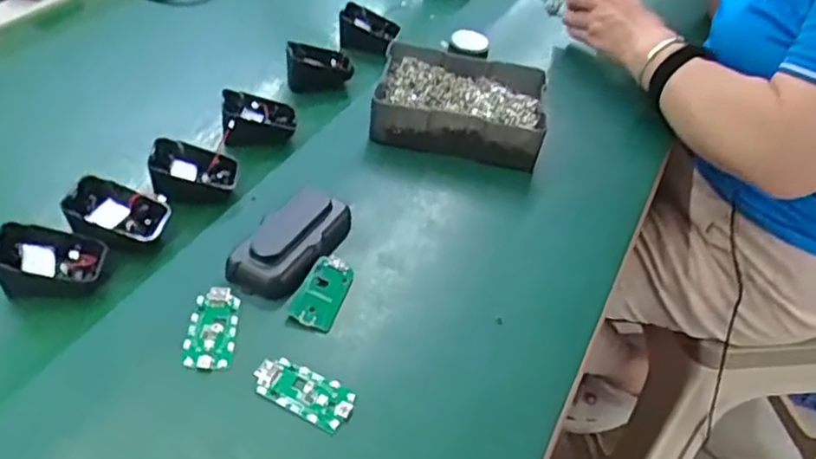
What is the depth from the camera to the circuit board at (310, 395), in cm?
43.0
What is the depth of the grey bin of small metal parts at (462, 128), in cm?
66.0
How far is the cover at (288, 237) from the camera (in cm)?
50.9
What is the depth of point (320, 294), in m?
0.488
